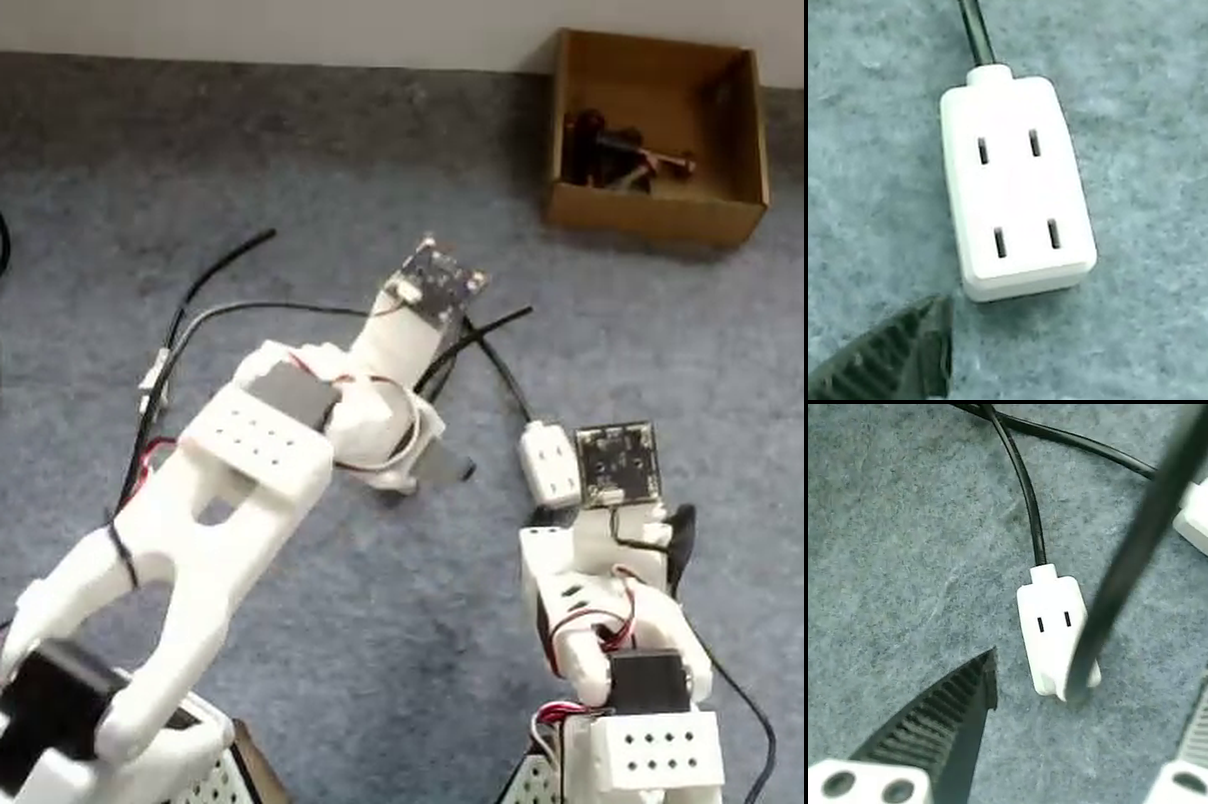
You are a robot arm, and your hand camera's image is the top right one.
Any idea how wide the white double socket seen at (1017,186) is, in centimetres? Best guess: 3.0cm.
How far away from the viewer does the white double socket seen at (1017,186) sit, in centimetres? I'd say 14.2cm.
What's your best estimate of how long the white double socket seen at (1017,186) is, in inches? I make the white double socket seen at (1017,186) about 2.3in.
